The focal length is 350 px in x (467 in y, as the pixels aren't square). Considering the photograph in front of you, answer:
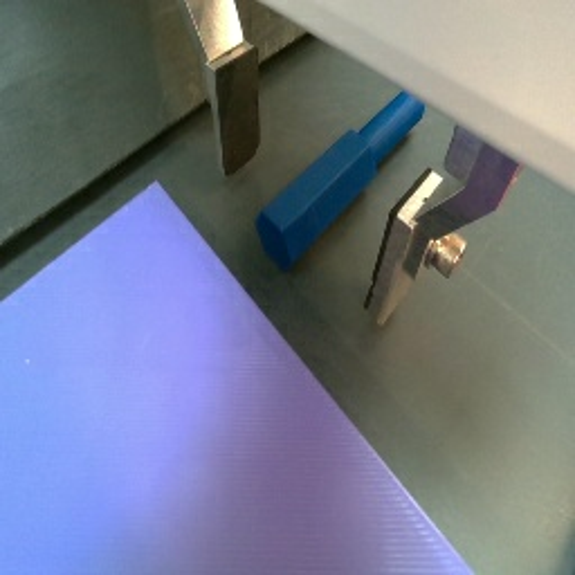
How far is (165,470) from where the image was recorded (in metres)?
0.065

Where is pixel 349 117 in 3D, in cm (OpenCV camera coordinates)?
(3.8, -7.1, 19.3)

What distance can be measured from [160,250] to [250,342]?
1.17 inches

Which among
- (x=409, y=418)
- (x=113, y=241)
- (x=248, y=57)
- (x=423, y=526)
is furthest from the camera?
(x=248, y=57)

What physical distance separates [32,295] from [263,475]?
0.062 meters

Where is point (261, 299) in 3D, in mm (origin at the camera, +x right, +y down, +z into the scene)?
(-8, 3, 144)

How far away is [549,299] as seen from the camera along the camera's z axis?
143mm

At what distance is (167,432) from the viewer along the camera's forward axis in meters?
0.067

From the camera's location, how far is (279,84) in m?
0.208

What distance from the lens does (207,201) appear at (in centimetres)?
16.8

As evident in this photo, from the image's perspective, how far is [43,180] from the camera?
155mm

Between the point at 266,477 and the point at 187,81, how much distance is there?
0.545 ft

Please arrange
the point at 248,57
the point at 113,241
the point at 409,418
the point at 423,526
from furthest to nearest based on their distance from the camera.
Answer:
the point at 248,57
the point at 409,418
the point at 113,241
the point at 423,526

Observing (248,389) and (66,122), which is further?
(66,122)

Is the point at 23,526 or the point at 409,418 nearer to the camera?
the point at 23,526

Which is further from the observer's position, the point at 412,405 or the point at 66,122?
the point at 66,122

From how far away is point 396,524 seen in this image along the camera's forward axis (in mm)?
60

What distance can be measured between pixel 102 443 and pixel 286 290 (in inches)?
3.54

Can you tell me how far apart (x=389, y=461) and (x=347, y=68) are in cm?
17.4

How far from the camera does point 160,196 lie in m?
0.093

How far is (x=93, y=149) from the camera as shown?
6.43 inches

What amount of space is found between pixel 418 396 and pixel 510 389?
0.034 metres

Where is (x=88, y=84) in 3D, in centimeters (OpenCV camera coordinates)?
(-8.8, -7.1, 16.0)
